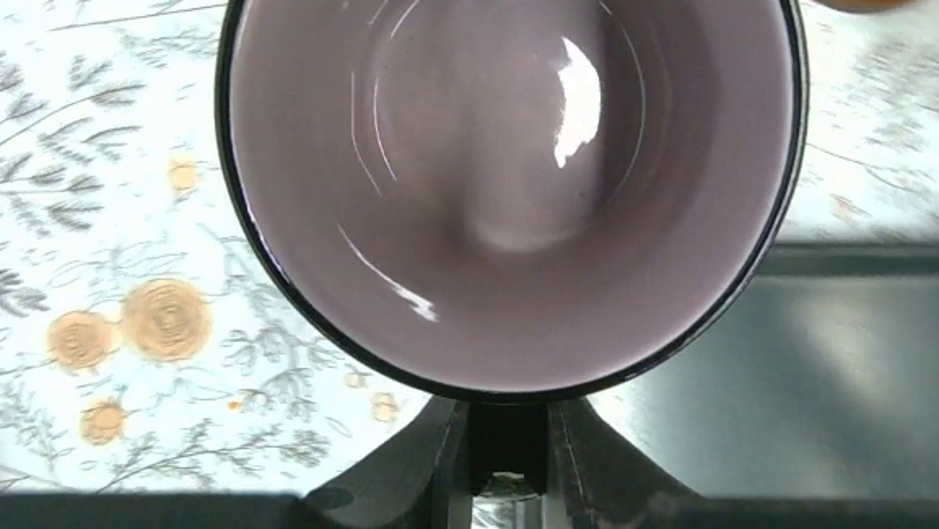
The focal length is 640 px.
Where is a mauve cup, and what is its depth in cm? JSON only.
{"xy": [511, 121], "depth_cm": 12.2}
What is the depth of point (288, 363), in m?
0.290
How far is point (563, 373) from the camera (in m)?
0.101
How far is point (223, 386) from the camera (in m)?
0.289
